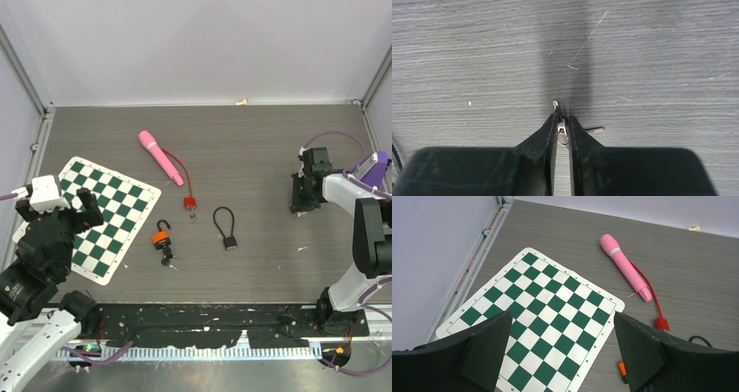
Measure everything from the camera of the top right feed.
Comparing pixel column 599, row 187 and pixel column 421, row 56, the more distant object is pixel column 421, row 56.
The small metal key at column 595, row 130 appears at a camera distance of 0.154 m.
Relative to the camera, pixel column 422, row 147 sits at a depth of 0.188 m.
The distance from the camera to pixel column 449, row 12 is 0.123 m.
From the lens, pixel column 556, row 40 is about 0.125 m away.
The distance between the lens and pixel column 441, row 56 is 0.139 m.
